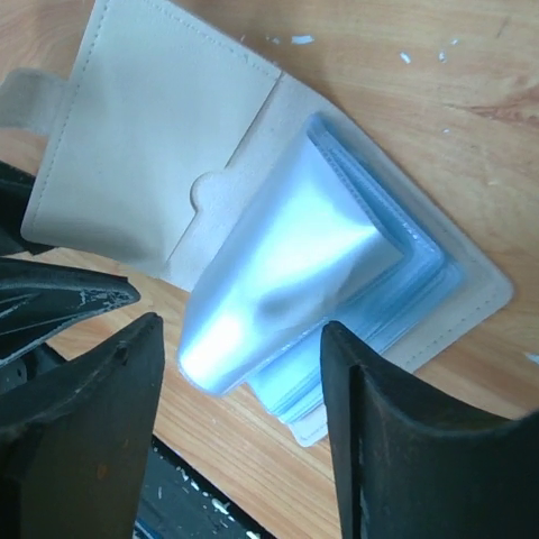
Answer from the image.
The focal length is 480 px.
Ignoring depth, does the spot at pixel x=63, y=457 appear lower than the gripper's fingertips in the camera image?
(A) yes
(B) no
(A)
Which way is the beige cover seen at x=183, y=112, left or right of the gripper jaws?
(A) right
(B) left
(B)
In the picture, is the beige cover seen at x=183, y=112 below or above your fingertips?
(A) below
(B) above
(B)
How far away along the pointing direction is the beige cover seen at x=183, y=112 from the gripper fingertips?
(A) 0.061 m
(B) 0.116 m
(A)
